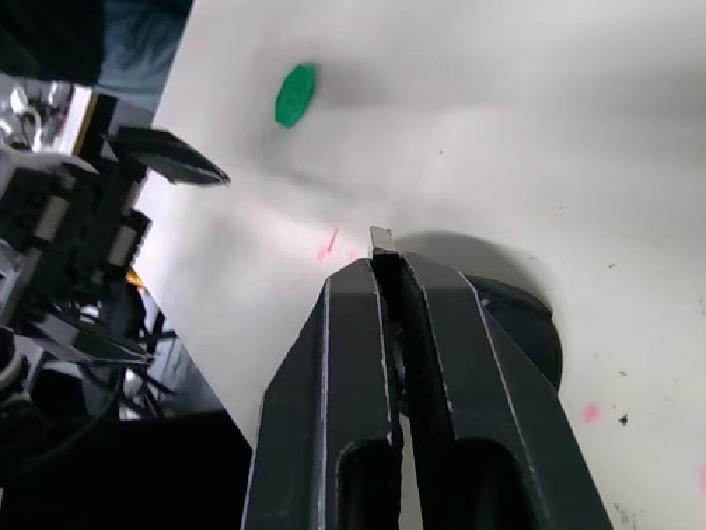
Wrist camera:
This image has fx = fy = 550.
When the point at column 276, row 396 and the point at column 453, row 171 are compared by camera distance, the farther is the point at column 453, row 171.
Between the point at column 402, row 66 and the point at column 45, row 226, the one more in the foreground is the point at column 45, row 226.
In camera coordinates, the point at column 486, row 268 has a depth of 22.2 cm.
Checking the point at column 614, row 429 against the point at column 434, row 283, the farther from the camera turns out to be the point at column 614, row 429.
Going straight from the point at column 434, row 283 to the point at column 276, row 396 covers 2.8 cm.
